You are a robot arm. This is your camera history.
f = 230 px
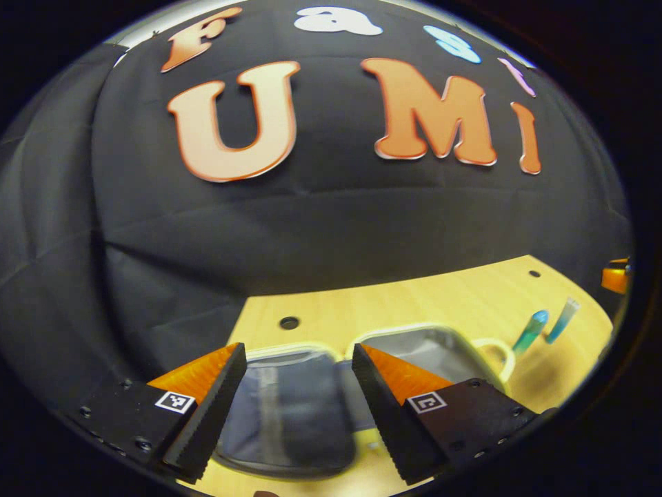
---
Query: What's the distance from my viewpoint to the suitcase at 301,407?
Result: In this image, the depth of the suitcase at 301,407 is roughly 24.1 centimeters.
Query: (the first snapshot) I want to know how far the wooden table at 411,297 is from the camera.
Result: The depth of the wooden table at 411,297 is 56.5 centimeters.
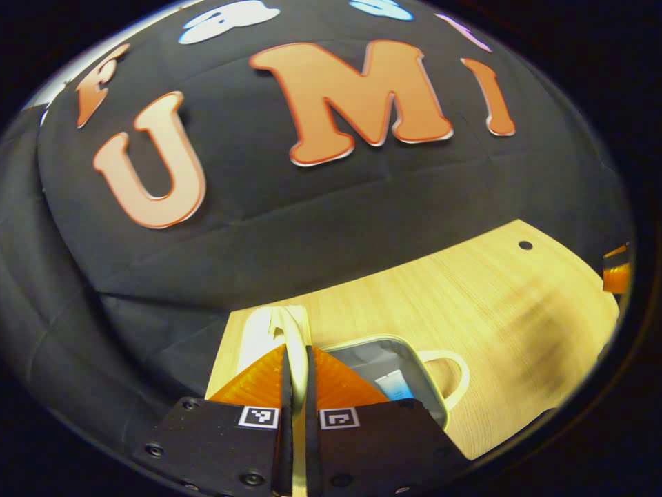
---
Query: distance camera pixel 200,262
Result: The estimated depth of pixel 200,262 from the camera is 50.5 centimeters.
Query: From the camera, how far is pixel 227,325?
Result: In this image, the depth of pixel 227,325 is roughly 62.6 centimeters.
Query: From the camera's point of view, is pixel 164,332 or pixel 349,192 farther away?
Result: Measured from the camera, the farther of pixel 349,192 and pixel 164,332 is pixel 164,332.
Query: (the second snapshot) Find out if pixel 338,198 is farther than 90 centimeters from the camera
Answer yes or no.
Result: No.
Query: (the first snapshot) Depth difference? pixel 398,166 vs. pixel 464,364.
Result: Relative to pixel 464,364, pixel 398,166 is further back by 16.1 centimeters.
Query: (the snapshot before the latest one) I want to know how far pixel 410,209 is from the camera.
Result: The scene depth at pixel 410,209 is 52.2 centimeters.
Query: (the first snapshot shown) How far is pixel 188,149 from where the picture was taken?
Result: The estimated depth of pixel 188,149 from the camera is 37.5 centimeters.
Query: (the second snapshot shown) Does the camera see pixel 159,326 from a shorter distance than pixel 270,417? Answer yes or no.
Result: No.
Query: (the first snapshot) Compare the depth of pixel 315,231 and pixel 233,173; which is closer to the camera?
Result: Between pixel 315,231 and pixel 233,173, the one that comes first in depth is pixel 233,173.
